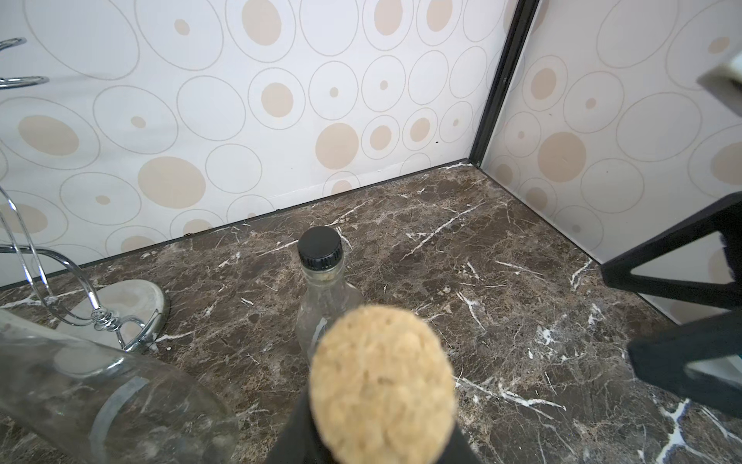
Checking: how far is the black cap at [320, 247] from my camera right now? Answer in a sentence.
=> It's roughly 16.6 centimeters from the lens.
Checking: how far is the bottle at [333, 297] from my camera right now? Answer in a sentence.
=> It's roughly 19.3 centimeters from the lens.
Not the length, the width: how wide is the black cap at [320, 247]? Tell me briefly.
=> Approximately 2.8 centimeters.
